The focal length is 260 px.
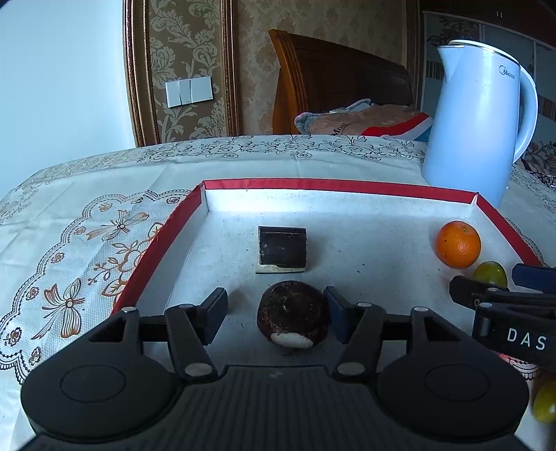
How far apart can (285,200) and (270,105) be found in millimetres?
1009

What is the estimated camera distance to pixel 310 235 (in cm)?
23.0

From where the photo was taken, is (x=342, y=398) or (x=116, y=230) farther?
(x=116, y=230)

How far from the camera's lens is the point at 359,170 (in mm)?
361

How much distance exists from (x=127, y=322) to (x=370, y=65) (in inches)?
75.32

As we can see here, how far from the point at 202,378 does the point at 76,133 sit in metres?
0.891

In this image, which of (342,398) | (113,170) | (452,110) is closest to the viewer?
(342,398)

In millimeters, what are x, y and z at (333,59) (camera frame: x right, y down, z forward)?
(311, -920, 1149)

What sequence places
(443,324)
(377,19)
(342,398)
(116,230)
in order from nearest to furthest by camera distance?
(342,398), (443,324), (116,230), (377,19)

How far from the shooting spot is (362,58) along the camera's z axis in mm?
1355

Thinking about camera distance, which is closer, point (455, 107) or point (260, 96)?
point (455, 107)

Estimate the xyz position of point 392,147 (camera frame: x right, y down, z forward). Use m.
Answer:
(0.240, -0.171, 0.476)

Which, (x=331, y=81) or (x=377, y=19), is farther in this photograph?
(x=377, y=19)

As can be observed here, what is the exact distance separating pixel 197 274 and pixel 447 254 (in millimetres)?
202

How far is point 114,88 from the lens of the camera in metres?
0.596

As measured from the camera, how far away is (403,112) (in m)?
1.411

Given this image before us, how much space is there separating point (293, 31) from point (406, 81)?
159.0 centimetres

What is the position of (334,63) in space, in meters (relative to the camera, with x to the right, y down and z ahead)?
(0.317, -0.896, 1.160)

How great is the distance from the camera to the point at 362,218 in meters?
0.249

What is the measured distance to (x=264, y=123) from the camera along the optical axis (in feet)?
3.669

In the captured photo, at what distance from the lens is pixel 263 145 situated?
0.468 metres

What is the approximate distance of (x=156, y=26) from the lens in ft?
1.840

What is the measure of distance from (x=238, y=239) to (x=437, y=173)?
0.975 feet
